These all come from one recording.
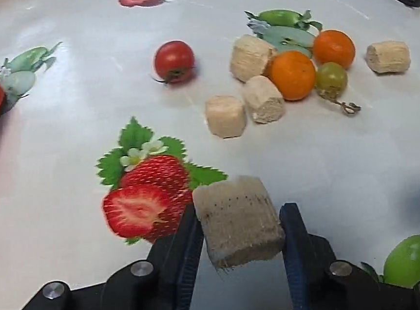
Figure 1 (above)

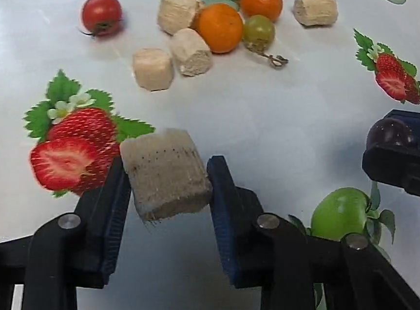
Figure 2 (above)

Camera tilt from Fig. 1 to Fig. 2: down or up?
Down.
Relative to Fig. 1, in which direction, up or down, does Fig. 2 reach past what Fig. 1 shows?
Down.
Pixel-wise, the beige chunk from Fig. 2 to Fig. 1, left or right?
Right.
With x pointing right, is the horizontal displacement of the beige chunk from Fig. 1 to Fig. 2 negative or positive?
Negative.
